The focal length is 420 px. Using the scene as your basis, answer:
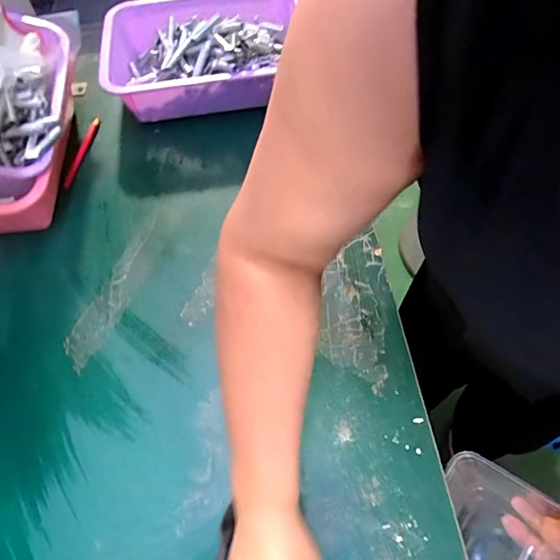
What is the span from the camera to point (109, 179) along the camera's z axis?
574 mm

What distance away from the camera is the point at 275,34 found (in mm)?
658

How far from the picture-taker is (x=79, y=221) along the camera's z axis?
538 millimetres

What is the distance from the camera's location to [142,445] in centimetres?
40.9

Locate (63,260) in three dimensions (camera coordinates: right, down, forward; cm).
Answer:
(-26.6, -2.4, 50.9)

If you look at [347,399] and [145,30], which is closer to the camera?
[347,399]

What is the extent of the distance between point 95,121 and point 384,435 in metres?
0.574

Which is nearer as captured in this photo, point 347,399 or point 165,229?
point 347,399

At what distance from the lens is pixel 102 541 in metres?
0.372

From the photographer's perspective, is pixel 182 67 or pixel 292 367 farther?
pixel 182 67

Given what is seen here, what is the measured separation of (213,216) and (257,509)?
35.0 cm

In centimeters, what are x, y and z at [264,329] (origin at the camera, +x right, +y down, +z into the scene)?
(-1.2, 3.8, 32.3)

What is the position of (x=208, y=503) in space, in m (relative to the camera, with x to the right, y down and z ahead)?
(-0.066, 0.202, 0.384)

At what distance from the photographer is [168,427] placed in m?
0.416

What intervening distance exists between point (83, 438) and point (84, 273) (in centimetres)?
19.2

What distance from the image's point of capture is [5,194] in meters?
0.462

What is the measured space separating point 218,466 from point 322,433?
0.104 meters

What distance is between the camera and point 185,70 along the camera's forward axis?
0.587 meters

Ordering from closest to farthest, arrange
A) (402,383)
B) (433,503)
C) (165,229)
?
(433,503), (402,383), (165,229)

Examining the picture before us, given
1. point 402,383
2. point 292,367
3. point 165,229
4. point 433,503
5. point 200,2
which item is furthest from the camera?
point 200,2

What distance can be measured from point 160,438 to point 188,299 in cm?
15.2

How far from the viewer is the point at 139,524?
0.378 meters

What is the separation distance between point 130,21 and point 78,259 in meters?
0.409
